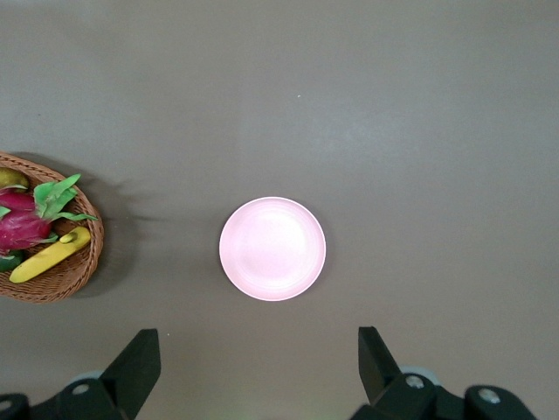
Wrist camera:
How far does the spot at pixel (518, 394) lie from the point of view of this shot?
Roughly 26.7 in.
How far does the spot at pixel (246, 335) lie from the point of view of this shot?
Roughly 26.5 in.
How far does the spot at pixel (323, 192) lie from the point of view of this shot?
Roughly 25.1 in.
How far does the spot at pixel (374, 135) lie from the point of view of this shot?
Roughly 24.5 in.
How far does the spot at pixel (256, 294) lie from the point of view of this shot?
Roughly 25.3 in.
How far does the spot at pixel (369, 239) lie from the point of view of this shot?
Roughly 25.4 in.
